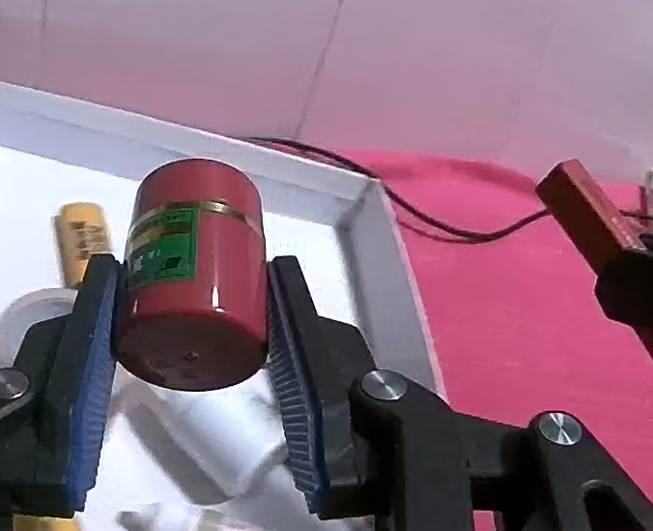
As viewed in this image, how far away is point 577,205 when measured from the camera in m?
0.154

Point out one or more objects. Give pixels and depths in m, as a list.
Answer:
- red canister [194, 279]: 0.100 m
- white tray [377, 234]: 0.344 m

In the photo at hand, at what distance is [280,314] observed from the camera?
0.105 meters

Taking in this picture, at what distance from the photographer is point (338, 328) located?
0.103m

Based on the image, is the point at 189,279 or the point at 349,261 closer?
the point at 189,279

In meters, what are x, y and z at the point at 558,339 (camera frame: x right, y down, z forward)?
(0.157, 0.055, 0.378)

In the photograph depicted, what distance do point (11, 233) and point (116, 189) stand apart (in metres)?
0.074

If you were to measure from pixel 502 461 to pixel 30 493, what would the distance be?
6.4cm

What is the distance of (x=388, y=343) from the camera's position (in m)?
0.292

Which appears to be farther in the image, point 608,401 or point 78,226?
point 608,401

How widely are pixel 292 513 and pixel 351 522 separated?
26mm

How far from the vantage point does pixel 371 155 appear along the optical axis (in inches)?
18.41

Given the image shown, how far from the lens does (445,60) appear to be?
43.9 centimetres

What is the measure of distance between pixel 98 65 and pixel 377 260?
0.716 feet

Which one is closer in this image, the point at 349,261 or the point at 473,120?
the point at 349,261

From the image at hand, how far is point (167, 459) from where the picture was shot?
8.84 inches

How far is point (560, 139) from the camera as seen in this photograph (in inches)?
21.37

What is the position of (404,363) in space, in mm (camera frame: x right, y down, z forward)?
(37, 46, 277)
